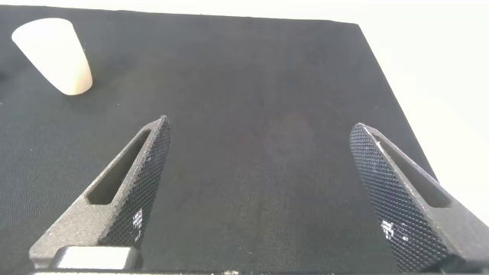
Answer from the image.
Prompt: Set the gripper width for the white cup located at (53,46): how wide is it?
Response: approximately 75 mm

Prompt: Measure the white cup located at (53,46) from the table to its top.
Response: approximately 101 mm

